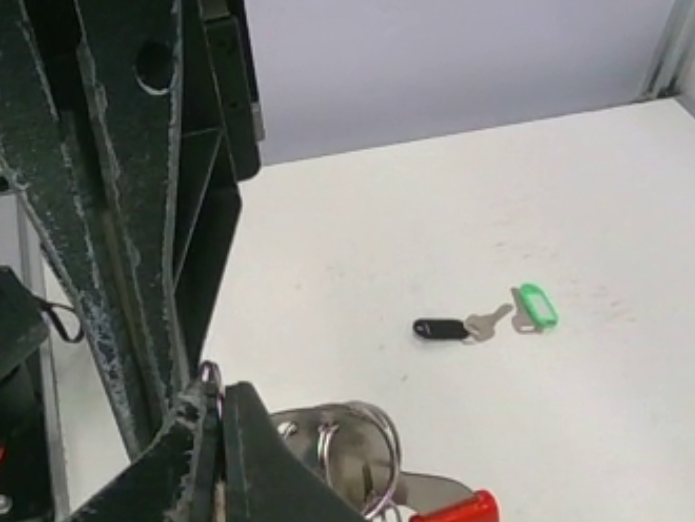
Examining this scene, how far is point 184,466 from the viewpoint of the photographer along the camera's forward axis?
0.324 feet

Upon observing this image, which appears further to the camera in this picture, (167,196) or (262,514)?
(167,196)

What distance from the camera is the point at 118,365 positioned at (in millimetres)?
157

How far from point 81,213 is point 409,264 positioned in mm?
609

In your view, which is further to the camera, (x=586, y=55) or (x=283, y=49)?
(x=586, y=55)

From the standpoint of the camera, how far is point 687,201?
842 mm

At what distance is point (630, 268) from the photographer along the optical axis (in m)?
0.770

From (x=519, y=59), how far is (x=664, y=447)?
0.472m

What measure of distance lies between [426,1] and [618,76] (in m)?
0.284

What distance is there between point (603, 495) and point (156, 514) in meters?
0.571

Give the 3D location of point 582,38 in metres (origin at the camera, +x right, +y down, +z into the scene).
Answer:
(0.251, -0.241, 0.948)

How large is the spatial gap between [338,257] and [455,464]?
0.747ft

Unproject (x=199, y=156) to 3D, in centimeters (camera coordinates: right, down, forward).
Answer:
(-3.4, -2.4, 18.6)

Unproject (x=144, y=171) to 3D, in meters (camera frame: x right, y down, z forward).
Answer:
(-0.039, -0.017, 0.153)

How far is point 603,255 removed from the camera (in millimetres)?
779

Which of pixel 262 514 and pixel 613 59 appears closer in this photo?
pixel 262 514

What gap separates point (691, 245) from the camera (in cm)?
79.7

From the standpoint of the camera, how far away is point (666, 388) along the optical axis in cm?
67.4

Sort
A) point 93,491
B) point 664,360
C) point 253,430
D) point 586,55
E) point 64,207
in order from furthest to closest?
point 586,55 → point 664,360 → point 93,491 → point 64,207 → point 253,430

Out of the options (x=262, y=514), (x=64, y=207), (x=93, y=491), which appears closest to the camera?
(x=262, y=514)

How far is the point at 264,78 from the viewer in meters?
0.844

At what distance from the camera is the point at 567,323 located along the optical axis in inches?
28.19

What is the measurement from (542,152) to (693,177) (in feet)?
0.480
